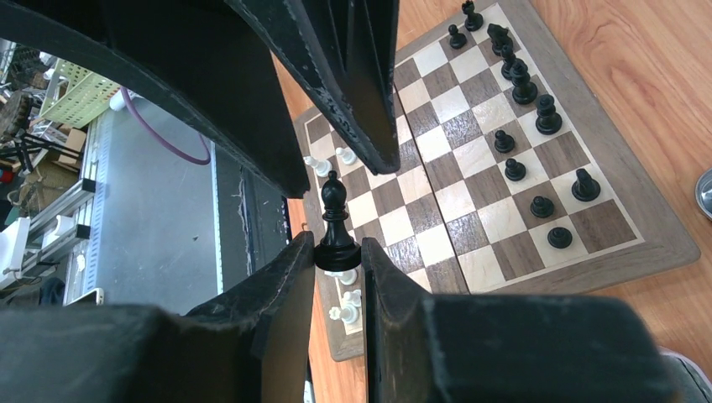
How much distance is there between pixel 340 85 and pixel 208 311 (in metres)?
0.068

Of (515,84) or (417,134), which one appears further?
(417,134)

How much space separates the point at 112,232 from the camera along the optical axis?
0.684m

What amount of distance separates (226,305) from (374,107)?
7.4 cm

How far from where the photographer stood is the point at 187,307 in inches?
19.67

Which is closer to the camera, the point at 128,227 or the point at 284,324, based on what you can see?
the point at 284,324

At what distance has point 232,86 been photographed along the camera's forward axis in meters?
0.136

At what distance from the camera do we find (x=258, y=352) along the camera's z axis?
63mm

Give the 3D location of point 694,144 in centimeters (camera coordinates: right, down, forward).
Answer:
(24.5, -3.9, 25.5)

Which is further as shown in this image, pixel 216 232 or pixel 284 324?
pixel 216 232

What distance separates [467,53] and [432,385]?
0.366 meters

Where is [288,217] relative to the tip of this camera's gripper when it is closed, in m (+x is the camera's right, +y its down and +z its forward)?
(-0.074, 0.005, 0.303)

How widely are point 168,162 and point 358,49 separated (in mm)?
623

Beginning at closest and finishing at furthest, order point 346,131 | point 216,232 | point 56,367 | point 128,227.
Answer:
point 56,367
point 346,131
point 216,232
point 128,227

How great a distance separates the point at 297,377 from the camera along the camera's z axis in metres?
0.105

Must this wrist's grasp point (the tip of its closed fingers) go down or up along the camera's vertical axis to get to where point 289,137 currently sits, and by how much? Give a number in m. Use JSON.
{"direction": "up", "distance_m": 0.045}

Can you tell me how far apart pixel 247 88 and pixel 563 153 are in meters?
0.245

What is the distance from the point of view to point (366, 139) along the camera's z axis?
0.373 feet

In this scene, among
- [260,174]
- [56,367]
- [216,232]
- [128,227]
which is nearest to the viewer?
[56,367]

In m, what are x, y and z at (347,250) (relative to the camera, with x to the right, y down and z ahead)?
(-0.002, 0.019, 0.137)

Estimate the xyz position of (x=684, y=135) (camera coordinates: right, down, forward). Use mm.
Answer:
(242, -46, 259)

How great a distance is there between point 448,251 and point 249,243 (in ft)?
0.888

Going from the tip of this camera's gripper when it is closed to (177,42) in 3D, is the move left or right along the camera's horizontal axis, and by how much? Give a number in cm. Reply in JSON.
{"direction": "left", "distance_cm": 5.4}

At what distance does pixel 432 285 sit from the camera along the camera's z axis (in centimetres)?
30.2

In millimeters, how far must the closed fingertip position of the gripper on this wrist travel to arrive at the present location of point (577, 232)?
200

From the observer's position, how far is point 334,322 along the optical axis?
344 mm

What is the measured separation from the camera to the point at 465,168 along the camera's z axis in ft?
1.036
